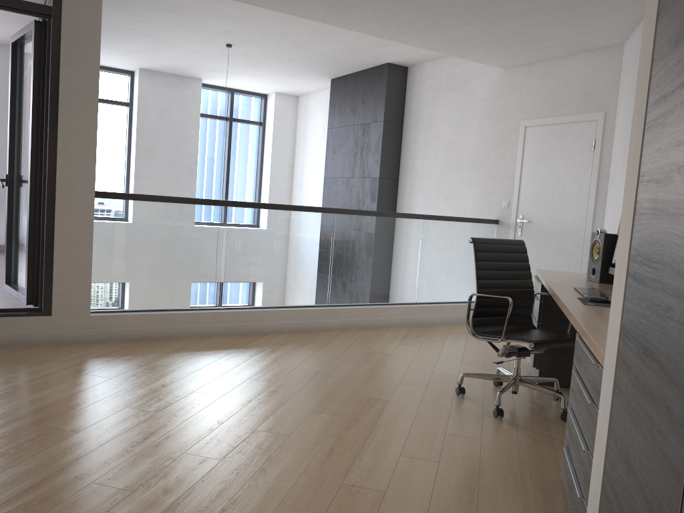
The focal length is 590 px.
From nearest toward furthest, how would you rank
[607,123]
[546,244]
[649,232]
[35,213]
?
[649,232] < [35,213] < [607,123] < [546,244]

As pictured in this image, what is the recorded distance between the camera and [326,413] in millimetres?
3224

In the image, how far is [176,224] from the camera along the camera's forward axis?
4628mm

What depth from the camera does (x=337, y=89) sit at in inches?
344

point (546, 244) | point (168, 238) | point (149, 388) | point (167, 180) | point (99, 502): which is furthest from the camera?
point (167, 180)

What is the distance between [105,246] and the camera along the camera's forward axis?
438 centimetres

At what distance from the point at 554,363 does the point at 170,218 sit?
3.02 metres

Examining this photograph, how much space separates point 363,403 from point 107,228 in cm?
234

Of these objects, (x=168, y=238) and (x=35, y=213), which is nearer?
(x=35, y=213)

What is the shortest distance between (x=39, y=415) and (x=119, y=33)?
5.65 metres

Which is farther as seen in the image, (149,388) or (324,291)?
(324,291)

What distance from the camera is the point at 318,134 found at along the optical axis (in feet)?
32.5

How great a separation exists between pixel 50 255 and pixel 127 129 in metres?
5.92

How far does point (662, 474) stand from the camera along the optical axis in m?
1.12

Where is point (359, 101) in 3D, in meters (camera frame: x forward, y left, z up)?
(8.21, -0.25, 2.14)

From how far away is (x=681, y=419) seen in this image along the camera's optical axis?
1050mm

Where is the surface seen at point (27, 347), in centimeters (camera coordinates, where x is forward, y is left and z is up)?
(405, 216, -62)

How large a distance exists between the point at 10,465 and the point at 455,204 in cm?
549

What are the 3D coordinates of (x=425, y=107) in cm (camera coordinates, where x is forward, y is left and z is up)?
(746, -106, 187)

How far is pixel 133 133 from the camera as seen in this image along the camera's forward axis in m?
9.43

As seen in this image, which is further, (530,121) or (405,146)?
(405,146)

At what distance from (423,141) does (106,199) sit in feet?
14.1

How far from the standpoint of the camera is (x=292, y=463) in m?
2.58
